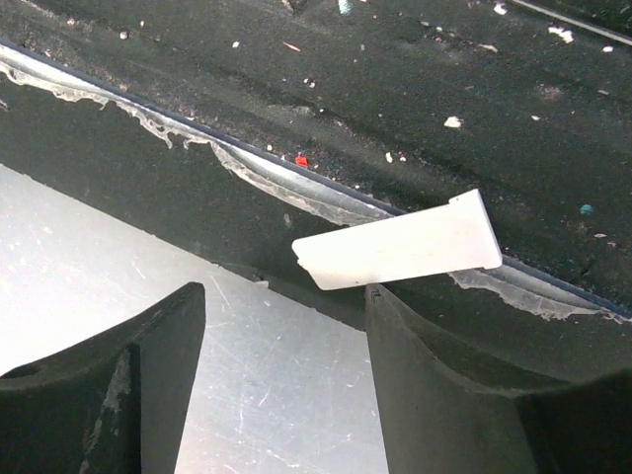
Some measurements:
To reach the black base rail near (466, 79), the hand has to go right.
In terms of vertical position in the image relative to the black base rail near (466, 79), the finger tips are further down.
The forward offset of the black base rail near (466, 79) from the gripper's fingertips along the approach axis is 1.8 cm.
